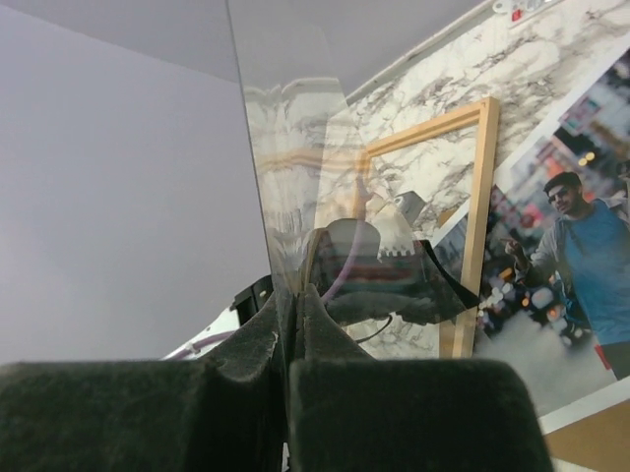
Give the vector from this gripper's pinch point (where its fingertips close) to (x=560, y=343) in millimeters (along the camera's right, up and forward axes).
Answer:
(268, -94, 263)

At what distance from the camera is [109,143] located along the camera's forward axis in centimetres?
83.2

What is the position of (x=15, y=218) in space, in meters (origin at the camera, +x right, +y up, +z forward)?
(-0.595, 0.039, 0.748)

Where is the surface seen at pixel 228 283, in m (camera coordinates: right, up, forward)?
(-0.217, -0.109, 0.939)

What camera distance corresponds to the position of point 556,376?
411 millimetres

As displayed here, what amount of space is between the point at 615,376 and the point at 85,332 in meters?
0.882

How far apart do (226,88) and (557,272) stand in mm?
836

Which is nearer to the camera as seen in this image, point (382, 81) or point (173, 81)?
point (382, 81)

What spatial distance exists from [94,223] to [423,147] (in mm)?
684

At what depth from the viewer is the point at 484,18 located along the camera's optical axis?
23.37 inches

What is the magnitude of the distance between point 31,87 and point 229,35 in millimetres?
415

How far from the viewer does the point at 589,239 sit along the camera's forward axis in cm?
40.4

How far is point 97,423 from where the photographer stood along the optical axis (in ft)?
0.101

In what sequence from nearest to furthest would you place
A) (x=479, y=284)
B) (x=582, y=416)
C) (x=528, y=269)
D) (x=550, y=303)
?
1. (x=582, y=416)
2. (x=550, y=303)
3. (x=528, y=269)
4. (x=479, y=284)

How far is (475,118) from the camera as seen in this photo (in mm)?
557

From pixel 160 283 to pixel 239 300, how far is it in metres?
0.513

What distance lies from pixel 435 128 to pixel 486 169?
149 mm

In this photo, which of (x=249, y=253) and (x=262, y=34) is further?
(x=249, y=253)

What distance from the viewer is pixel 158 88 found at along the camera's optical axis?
0.884 meters

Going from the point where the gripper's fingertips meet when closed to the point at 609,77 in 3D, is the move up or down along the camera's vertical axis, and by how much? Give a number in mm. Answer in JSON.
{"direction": "up", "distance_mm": 196}

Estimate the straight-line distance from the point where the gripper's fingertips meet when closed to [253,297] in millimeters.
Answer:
283

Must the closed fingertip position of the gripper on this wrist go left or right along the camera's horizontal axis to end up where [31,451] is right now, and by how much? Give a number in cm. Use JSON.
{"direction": "left", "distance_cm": 1.6}

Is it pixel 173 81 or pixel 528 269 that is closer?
pixel 528 269

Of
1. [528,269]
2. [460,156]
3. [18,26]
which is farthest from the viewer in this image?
[18,26]

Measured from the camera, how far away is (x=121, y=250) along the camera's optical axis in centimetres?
83.3

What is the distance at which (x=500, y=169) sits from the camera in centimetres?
51.7

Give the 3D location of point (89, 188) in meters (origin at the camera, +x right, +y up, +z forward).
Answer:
(-0.485, 0.107, 0.810)
